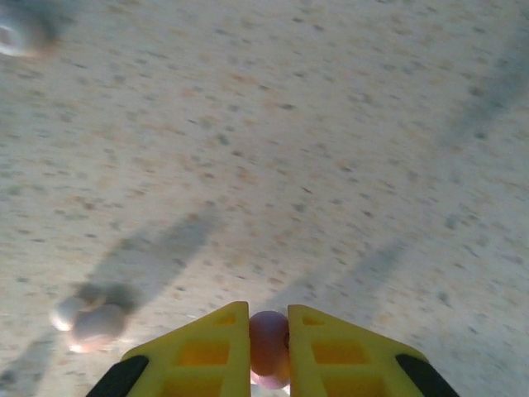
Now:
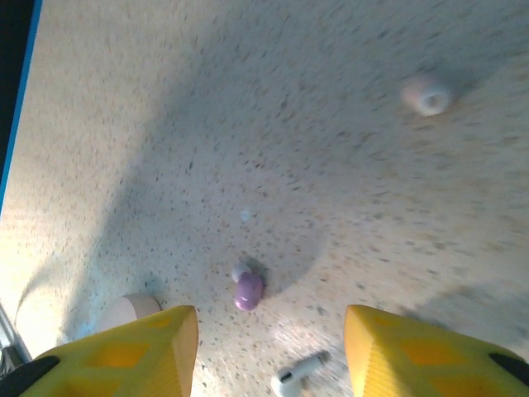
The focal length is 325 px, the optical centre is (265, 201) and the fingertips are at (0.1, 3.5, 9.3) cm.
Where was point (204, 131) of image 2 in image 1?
out of view
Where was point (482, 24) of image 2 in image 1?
out of view
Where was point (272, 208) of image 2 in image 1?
out of view
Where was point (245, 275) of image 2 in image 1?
out of view
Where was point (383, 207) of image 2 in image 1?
[16, 179]
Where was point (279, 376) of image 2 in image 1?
out of view
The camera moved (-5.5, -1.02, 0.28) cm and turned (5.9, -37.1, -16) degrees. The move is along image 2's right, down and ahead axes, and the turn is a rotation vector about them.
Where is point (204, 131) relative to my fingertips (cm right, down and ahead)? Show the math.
In image 1: out of view, so can't triangulate
Estimated depth ~ 23.2 cm
Right of the camera = (x - centre x) * depth / focal length = (204 - 265) * 23.2 / 325 = -4.4 cm
Down from the camera = (y - centre y) * depth / focal length = (131 - 201) * 23.2 / 325 = -5.0 cm
Offset = (right, down, depth) - fingertips = (-4.4, -5.0, 23.2) - (0.1, 3.5, 9.3) = (-4.5, -8.5, 13.9) cm
If I closed now, would that point be between the fingertips? no
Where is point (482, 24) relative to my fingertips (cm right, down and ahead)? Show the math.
In image 1: out of view, so can't triangulate
Estimated depth ~ 13.5 cm
Right of the camera ~ 9.1 cm
Down from the camera ~ -7.5 cm
Offset = (right, down, depth) - fingertips = (9.1, -7.5, 13.5) - (0.1, 3.5, 9.3) = (9.0, -11.0, 4.2) cm
If I closed now, would that point be between the fingertips? no
